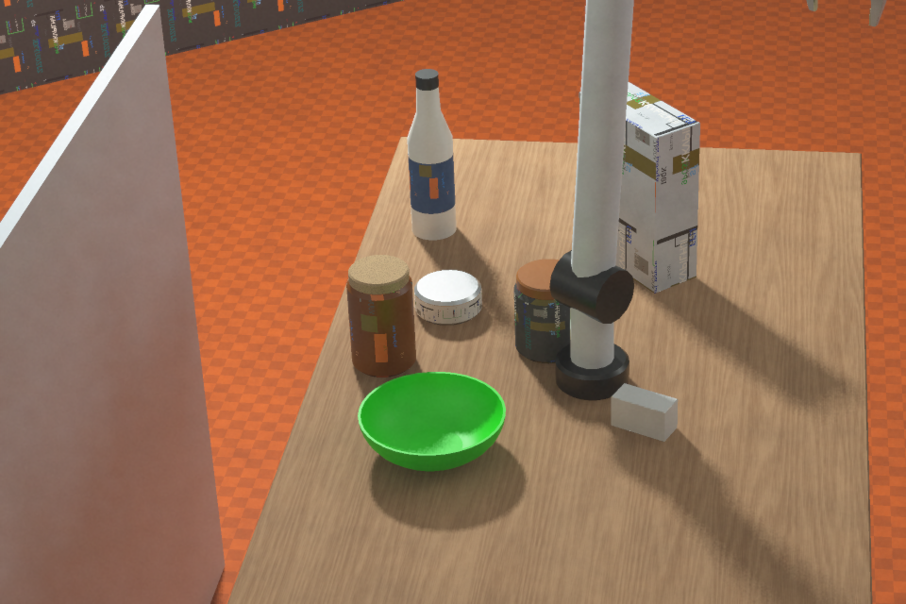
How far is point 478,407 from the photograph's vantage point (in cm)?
248.7

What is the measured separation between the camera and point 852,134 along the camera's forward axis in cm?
489.2

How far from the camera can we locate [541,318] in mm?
2564

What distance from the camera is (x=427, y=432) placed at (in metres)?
2.481

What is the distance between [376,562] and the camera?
7.495ft

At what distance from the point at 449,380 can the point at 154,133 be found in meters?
0.807

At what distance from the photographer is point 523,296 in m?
2.568

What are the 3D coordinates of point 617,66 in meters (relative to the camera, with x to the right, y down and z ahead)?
(0.180, -0.257, 2.344)

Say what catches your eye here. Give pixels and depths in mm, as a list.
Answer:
- box (644, 411): 2448 mm
- jar (539, 313): 2561 mm

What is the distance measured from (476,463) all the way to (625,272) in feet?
0.920

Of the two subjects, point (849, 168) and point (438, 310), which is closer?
point (438, 310)

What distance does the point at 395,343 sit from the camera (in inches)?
100.91

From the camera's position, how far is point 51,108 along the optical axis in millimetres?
5165

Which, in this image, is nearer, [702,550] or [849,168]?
[702,550]

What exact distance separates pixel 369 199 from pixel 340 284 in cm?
36.3

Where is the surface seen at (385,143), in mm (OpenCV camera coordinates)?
(-155, -364, 4938)

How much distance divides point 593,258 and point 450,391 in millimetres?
231

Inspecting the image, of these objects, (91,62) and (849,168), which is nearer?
(849,168)
